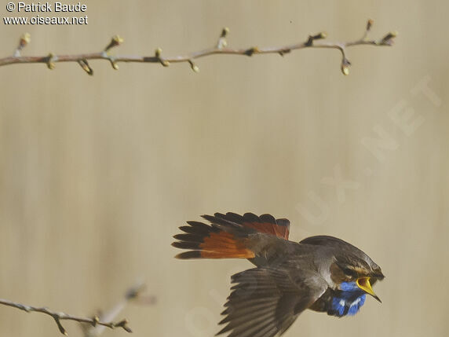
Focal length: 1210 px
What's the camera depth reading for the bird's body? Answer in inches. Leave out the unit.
28.7
